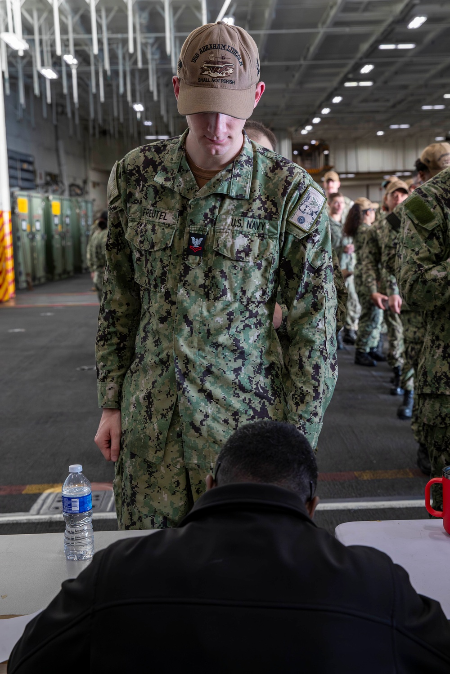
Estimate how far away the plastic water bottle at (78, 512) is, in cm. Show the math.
Endpoints: (75, 464), (79, 560)
True size ≈ 22.0 cm
Size in the image = √((79 - 75)² + (560 - 464)²) = 96 px
Focal length ≈ 610 px
Depth = focal length · true size / size in the image = 610 · 22.0 / 96 = 139.8 cm
